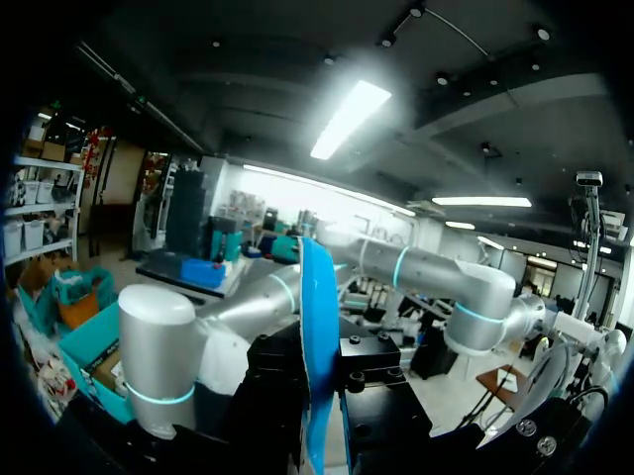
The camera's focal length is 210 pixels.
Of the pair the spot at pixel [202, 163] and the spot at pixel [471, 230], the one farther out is the spot at pixel [471, 230].
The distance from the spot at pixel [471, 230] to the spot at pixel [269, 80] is 6.2 m.
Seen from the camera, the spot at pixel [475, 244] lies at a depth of 5.1 m.
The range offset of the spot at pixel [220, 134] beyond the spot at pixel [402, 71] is 2.6 m.
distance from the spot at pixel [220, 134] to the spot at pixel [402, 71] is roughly 4.3 m
